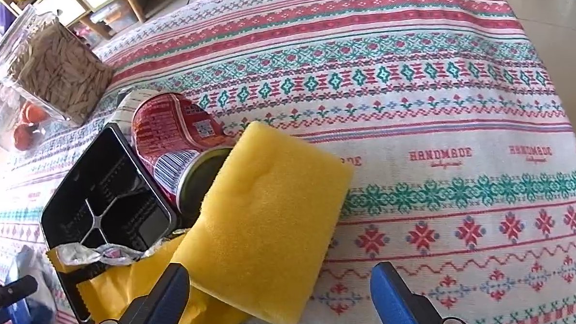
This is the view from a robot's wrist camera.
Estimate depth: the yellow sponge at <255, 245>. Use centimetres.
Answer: It's about 12.4 cm away.
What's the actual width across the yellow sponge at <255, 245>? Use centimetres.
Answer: Just about 5.9 cm.
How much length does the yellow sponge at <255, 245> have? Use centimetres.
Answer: Roughly 8.3 cm.
